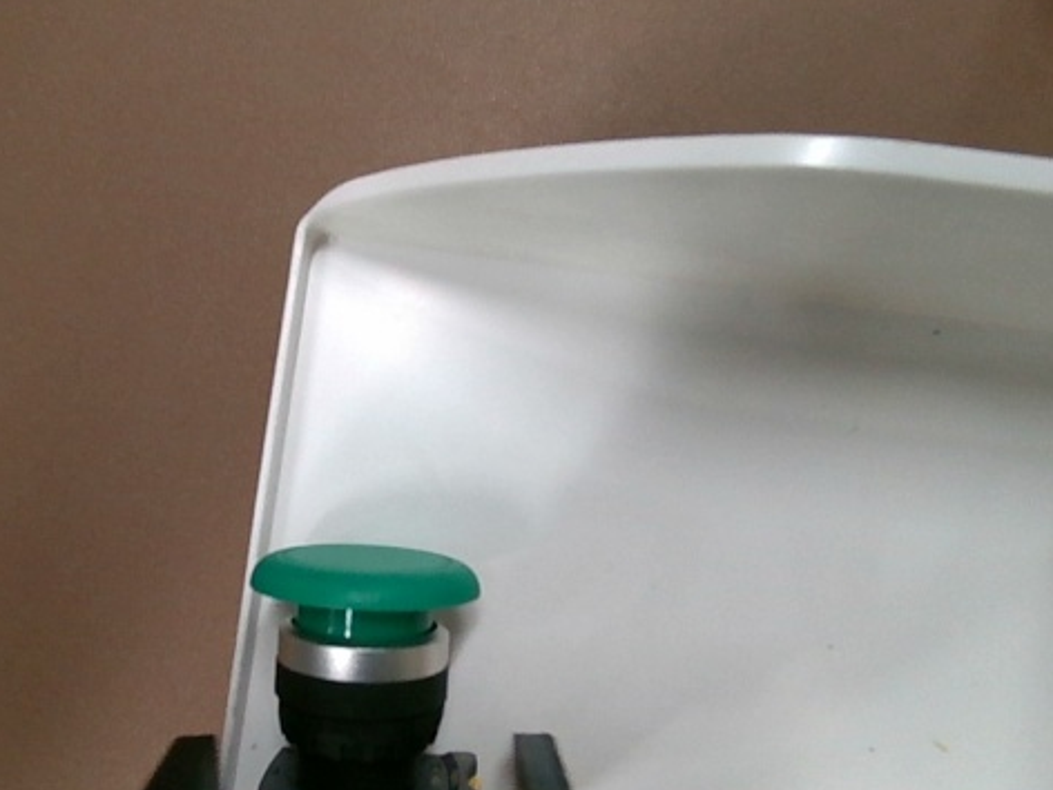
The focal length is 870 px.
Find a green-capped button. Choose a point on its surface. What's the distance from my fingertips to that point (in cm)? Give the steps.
Where the fingertips would meet: pixel (363, 775), depth ≈ 16.4 cm
Green-capped button: pixel (358, 592), depth ≈ 13.3 cm
Ahead = object depth − fingertip depth = 13.3 − 16.4 = -3.1 cm
Right of the fingertips ≈ 0.1 cm
Down from the fingertips ≈ -3.9 cm
Total distance = √(ahead² + right² + down²) = √((-3.1)² + 0.1² + (-3.9)²) = 5.0 cm
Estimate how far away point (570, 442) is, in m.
0.166
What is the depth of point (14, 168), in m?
0.255
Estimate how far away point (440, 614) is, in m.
0.164
